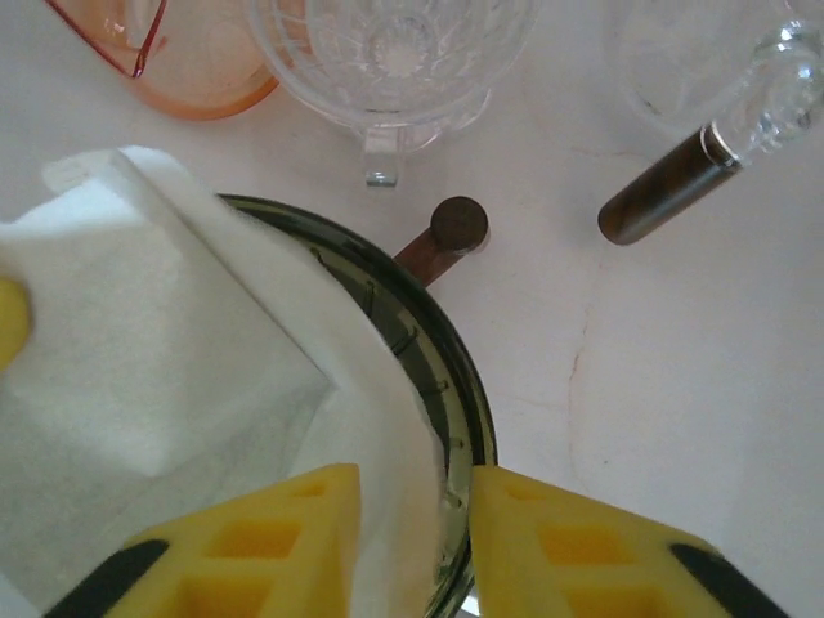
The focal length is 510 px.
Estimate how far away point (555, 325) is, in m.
0.262
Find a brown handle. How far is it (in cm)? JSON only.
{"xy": [670, 193], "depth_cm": 18.8}
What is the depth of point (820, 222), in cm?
25.2
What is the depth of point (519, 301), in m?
0.262
